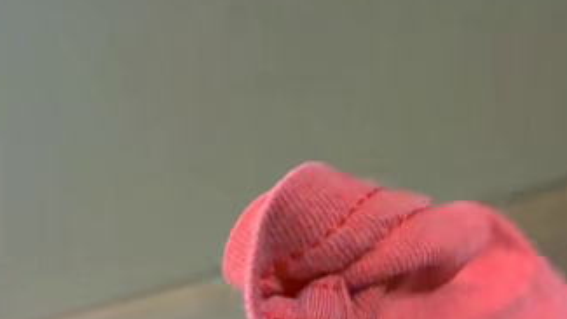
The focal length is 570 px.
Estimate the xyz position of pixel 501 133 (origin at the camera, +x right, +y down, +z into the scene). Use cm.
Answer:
(19.1, -2.3, 47.9)

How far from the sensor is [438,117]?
1.559 ft

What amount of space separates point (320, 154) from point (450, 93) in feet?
0.435

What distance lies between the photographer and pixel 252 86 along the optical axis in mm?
478

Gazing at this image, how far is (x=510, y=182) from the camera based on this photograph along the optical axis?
517 mm

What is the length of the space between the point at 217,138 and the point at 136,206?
136 mm

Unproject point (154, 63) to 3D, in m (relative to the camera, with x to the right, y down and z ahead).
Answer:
(-0.106, -0.080, 0.478)

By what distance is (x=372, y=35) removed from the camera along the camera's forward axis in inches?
16.92

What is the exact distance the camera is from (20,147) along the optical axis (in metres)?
0.566

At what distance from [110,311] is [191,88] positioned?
1.200ft

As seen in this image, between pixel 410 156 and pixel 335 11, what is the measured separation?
0.524 feet

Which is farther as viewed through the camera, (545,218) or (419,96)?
(545,218)

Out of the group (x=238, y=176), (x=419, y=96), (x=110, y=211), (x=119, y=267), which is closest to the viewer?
(x=419, y=96)

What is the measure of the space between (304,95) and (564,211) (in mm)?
258

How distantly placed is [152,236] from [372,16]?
353 mm

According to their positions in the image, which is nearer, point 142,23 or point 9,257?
point 142,23

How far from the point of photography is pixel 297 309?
85mm

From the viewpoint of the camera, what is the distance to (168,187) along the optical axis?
1.892 feet

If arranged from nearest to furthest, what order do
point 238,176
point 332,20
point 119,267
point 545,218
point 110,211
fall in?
point 332,20, point 545,218, point 238,176, point 110,211, point 119,267

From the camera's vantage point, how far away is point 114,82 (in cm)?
49.8

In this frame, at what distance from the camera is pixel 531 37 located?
0.414 m

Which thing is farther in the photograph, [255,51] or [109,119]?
[109,119]

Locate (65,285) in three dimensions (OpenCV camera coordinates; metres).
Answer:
(-0.260, 0.150, 0.720)
